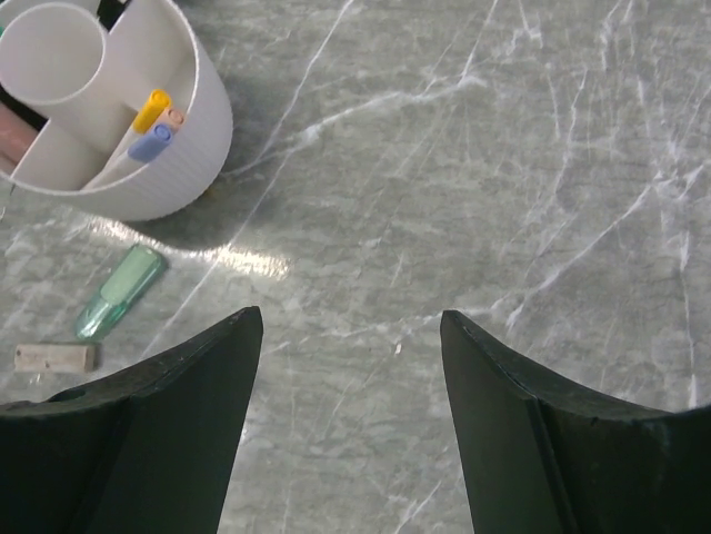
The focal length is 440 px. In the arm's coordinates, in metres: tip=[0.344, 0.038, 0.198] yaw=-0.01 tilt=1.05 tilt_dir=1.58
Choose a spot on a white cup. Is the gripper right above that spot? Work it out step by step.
White cup: pixel (62, 67)
Going straight down, the gripper lands at: (368, 330)
Gap right in the picture ≈ -0.184 m
Gap up in the picture ≈ 0.157 m
Picture right, in the arm's axes = (cos(yaw), sin(yaw)) = (cos(-0.01), sin(-0.01)) = (1.000, -0.010)
Picture up, in the arm's axes = (-sin(yaw), cos(yaw)) = (0.010, 1.000)
Move = gap right × picture right + gap up × picture up = -0.184 × (1.000, -0.010) + 0.157 × (0.010, 1.000) = (-0.182, 0.159) m
New position = tip + move = (0.344, 0.038) + (-0.182, 0.159) = (0.162, 0.197) m
Distance to move = √((-0.182)² + 0.159²) = 0.242 m
Lined up (within 0.02 m)? 0.242 ≥ 0.02, so no
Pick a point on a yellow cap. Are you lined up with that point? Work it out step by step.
Yellow cap: pixel (159, 100)
Going straight down, the gripper lands at: (368, 330)
Gap right in the picture ≈ -0.114 m
Gap up in the picture ≈ 0.127 m
Picture right, in the arm's axes = (cos(yaw), sin(yaw)) = (cos(-0.01), sin(-0.01)) = (1.000, -0.010)
Picture up, in the arm's axes = (-sin(yaw), cos(yaw)) = (0.010, 1.000)
Move = gap right × picture right + gap up × picture up = -0.114 × (1.000, -0.010) + 0.127 × (0.010, 1.000) = (-0.113, 0.128) m
New position = tip + move = (0.344, 0.038) + (-0.113, 0.128) = (0.231, 0.166) m
Distance to move = √((-0.113)² + 0.128²) = 0.171 m
Lined up (within 0.02 m)? 0.171 ≥ 0.02, so no
